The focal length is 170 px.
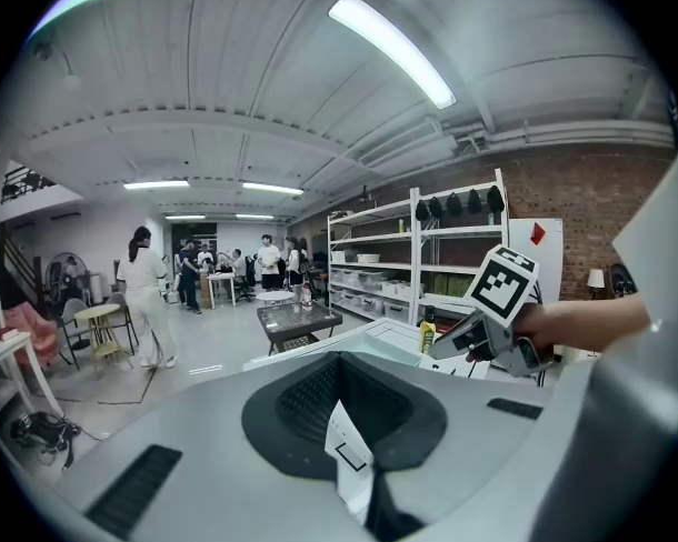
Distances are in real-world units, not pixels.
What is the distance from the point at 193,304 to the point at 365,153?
4.71 metres

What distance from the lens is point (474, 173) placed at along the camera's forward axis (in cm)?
174.0

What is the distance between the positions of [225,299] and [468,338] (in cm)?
530.9

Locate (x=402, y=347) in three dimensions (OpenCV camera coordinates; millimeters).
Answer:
(274, 326, 657)

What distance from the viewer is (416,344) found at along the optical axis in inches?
26.32

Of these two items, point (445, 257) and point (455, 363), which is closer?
point (455, 363)

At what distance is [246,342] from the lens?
2.13 m

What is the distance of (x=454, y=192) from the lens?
1.50m

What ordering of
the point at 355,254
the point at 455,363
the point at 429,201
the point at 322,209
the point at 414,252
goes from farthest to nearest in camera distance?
the point at 322,209 → the point at 355,254 → the point at 414,252 → the point at 429,201 → the point at 455,363

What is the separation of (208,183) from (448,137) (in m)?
4.45

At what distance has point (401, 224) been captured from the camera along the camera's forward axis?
2371 mm

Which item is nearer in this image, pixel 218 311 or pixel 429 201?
pixel 429 201

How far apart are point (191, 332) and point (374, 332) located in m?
3.09

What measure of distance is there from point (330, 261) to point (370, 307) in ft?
4.59

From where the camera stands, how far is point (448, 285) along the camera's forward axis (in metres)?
1.90

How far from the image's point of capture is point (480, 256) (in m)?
1.80

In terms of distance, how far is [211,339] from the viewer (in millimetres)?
2095

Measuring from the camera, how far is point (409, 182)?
2584mm

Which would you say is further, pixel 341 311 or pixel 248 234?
pixel 248 234

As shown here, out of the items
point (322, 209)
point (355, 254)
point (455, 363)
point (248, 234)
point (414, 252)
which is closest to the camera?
point (455, 363)

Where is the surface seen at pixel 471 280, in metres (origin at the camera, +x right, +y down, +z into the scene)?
(1.541, 0.108, 1.654)

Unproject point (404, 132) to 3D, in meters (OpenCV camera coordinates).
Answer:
(0.834, -1.773, 1.712)

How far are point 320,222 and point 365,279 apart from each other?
2.95 m
